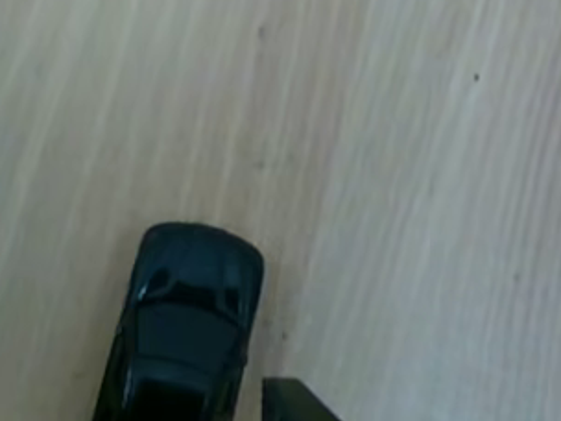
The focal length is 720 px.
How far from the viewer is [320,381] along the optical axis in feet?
0.537

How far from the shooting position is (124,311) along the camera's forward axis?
146 millimetres

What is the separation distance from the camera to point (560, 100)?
0.182 metres

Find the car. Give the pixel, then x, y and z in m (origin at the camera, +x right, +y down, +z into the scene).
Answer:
[167,390], at (-0.022, 0.035, 0.137)

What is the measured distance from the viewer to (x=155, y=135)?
0.165 meters

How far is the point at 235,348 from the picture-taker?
14.4 centimetres

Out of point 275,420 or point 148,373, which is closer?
point 275,420

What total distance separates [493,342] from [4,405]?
0.367ft

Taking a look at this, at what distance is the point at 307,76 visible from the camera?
17.3cm

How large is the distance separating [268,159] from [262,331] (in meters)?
0.040

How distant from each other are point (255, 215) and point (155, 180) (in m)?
0.024

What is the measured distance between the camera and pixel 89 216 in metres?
0.161

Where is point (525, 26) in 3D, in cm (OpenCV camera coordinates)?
(5.9, -4.5, 18.3)

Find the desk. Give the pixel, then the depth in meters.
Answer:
(432, 37), 0.179 meters

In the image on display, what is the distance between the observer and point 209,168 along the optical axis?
0.166 metres

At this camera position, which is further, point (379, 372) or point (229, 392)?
point (379, 372)

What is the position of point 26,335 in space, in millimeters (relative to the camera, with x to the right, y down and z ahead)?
(-57, 28, 155)

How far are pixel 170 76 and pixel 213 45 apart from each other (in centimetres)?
1.3

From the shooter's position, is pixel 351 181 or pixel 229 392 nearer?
pixel 229 392
